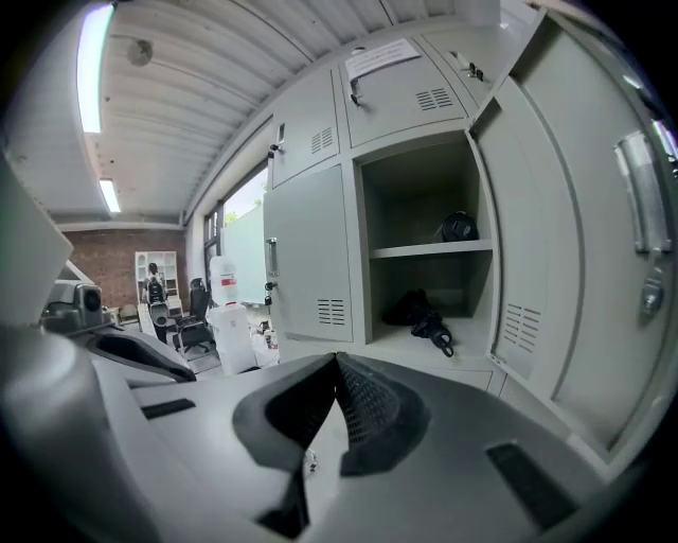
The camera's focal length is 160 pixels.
The real-world distance between pixel (475, 195) and pixel (461, 259) is approximately 30.1 centimeters.
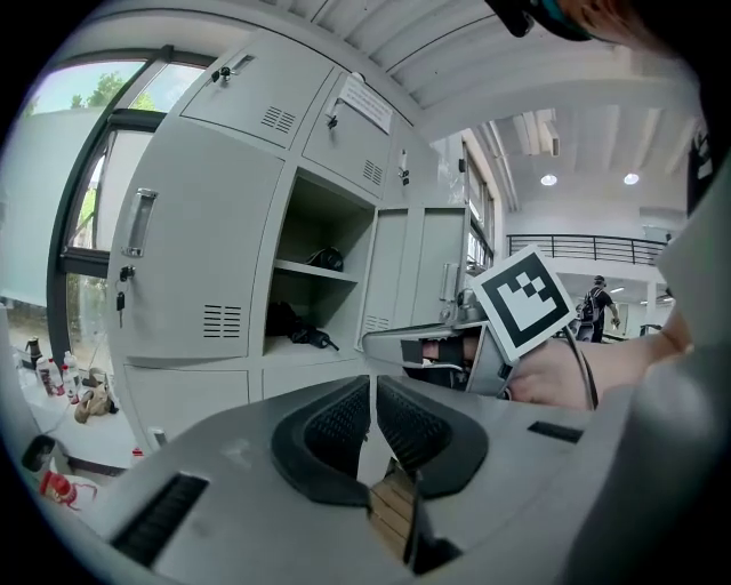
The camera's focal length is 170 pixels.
The real-world distance between pixel (241, 357) and pixel (435, 214) is approximately 55.6 centimeters.
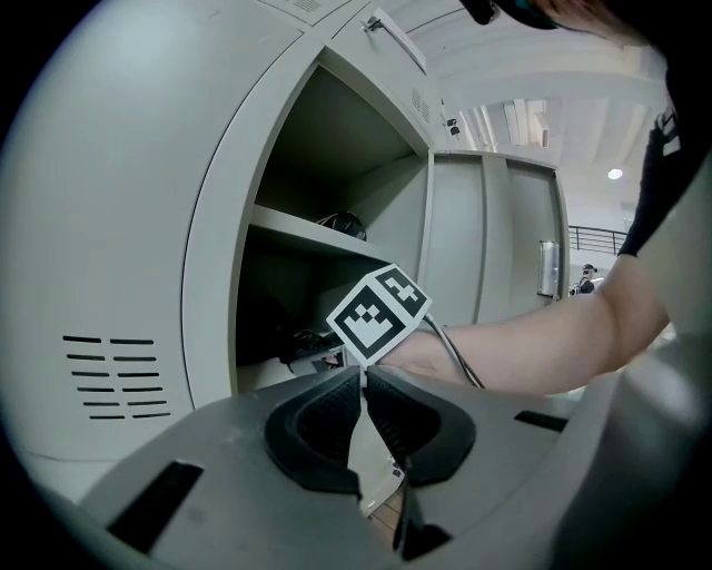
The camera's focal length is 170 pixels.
The real-world distance between pixel (218, 386) and pixel (496, 271) is approximately 34.9 centimeters.
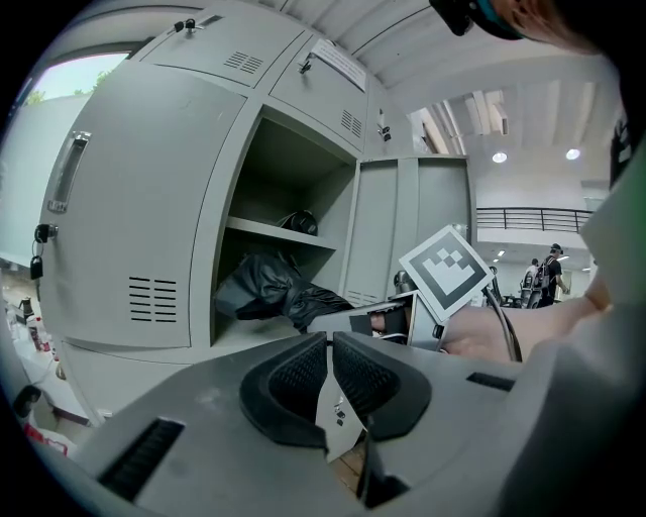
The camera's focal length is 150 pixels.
The real-world distance between pixel (316, 237) and pixel (413, 234) is approximately 20.6 centimeters.
